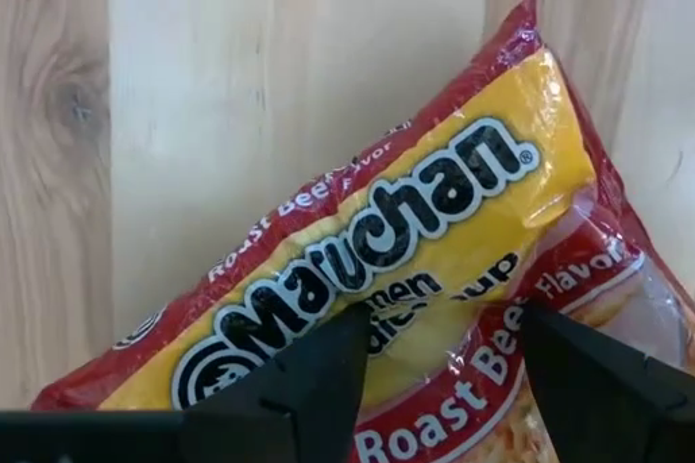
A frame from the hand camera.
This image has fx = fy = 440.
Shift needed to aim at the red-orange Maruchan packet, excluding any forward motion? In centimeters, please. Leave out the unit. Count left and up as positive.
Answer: (-0.4, 3.2)
